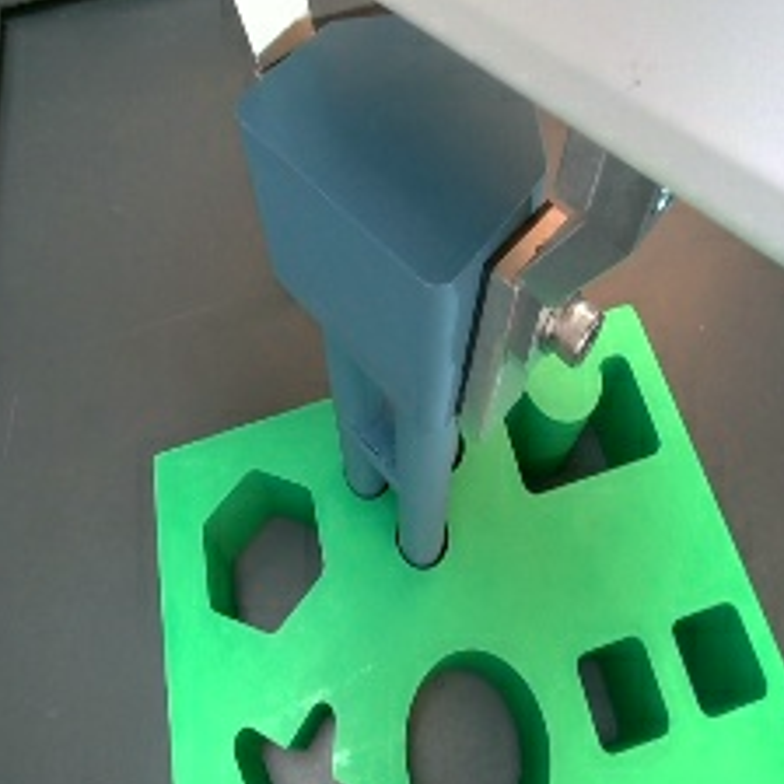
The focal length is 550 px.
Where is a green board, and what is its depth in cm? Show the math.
Position in the image: (628, 575)
Edges: (166, 618), (746, 580)
Apparent span = √((746 - 166)² + (618 - 580)²) = 581 px
Real span ≈ 23.2 cm
Depth = focal length × real span / apparent span = 550 × 23.2 / 581 = 22.0 cm
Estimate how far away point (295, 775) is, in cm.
24.4
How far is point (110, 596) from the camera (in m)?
0.279
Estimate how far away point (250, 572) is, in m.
0.273
